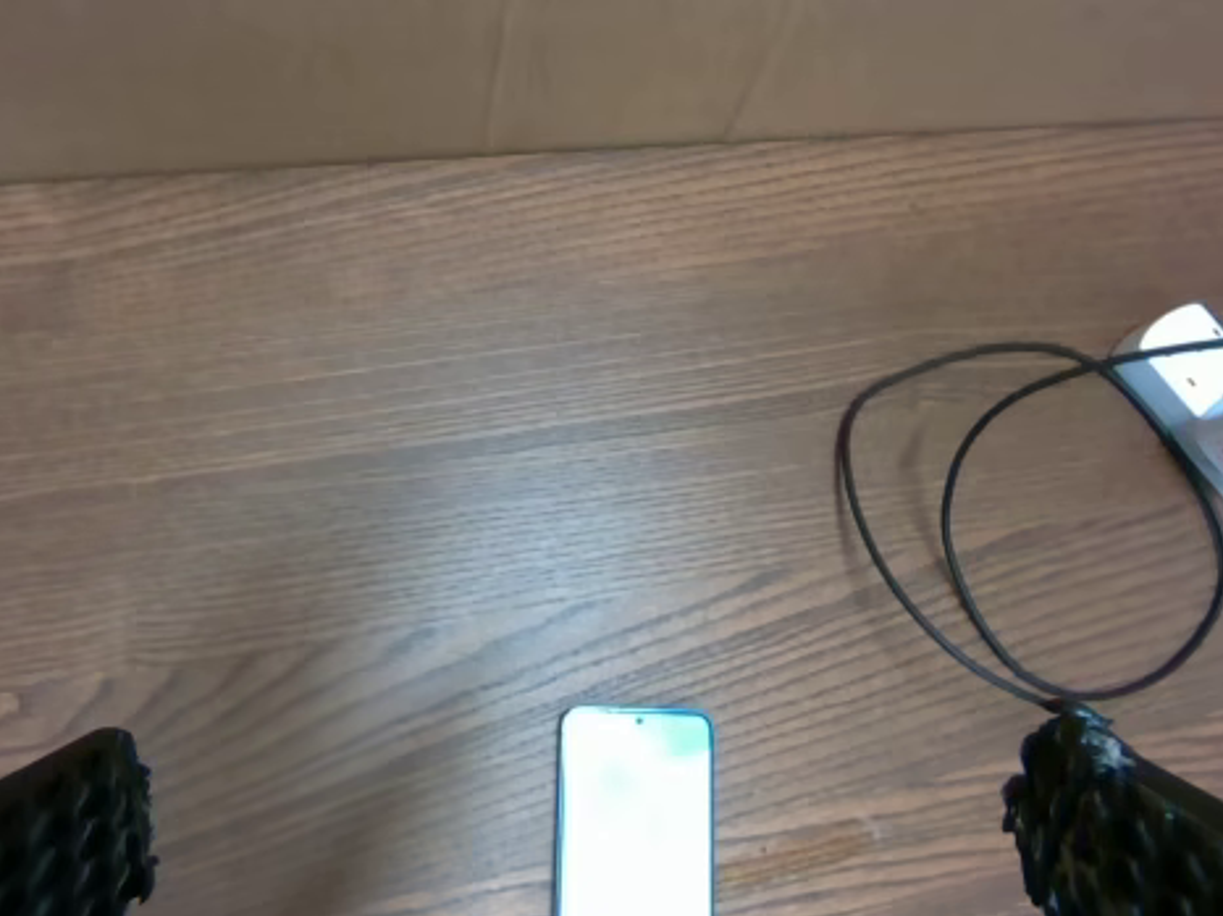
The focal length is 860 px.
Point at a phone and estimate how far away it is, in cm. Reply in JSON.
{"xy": [636, 778], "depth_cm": 41.1}
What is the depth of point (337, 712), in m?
0.40
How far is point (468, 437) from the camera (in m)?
0.44
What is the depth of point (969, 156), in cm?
54.6
